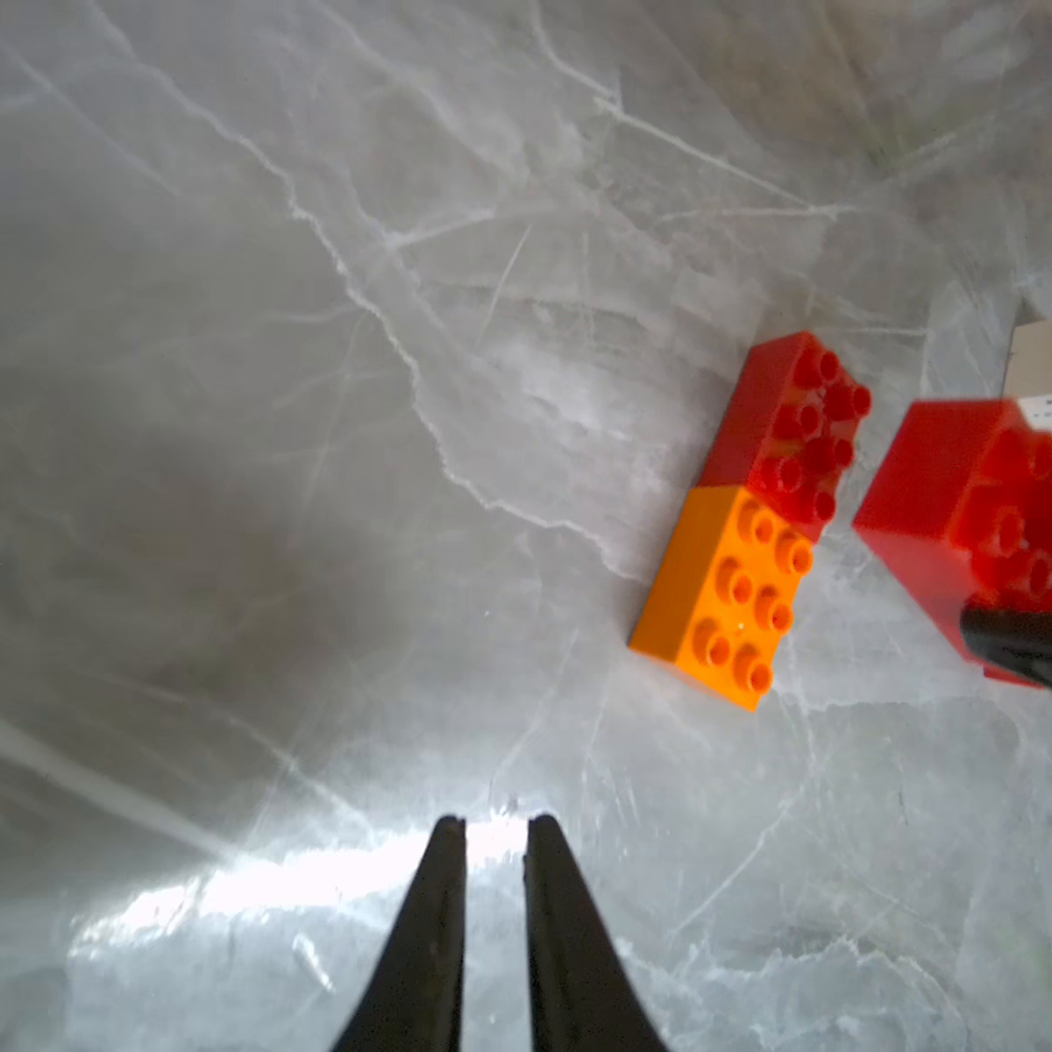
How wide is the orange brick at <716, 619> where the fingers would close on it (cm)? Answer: It measures about 3.7 cm.
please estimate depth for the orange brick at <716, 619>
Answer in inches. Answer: 6.0 in.
